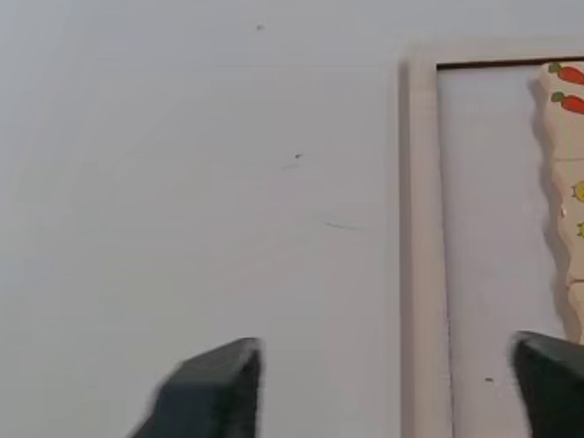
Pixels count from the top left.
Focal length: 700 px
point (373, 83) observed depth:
21 cm
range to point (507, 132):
19 cm
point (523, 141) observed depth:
19 cm
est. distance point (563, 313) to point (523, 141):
5 cm
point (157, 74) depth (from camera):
23 cm
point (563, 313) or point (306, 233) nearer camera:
point (563, 313)
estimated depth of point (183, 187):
20 cm
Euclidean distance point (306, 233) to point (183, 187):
4 cm
